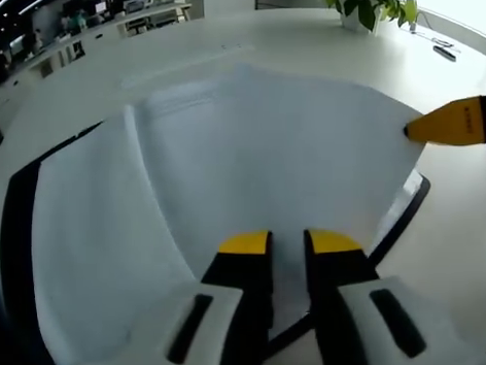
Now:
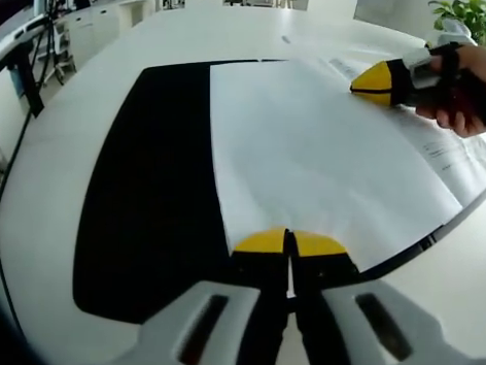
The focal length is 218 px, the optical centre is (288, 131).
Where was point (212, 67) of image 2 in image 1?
[41, 164]
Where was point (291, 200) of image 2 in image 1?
out of view
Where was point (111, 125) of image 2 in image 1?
out of view
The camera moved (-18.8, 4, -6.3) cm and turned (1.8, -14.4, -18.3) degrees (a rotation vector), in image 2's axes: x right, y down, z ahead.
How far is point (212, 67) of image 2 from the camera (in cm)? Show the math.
Match in image 1: (41, 164)
Lens distortion: too large to triangulate
Depth by eye ≈ 28.7 cm
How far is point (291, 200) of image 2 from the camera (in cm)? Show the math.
Match in image 1: out of view, so can't triangulate
Depth by eye ≈ 13.9 cm
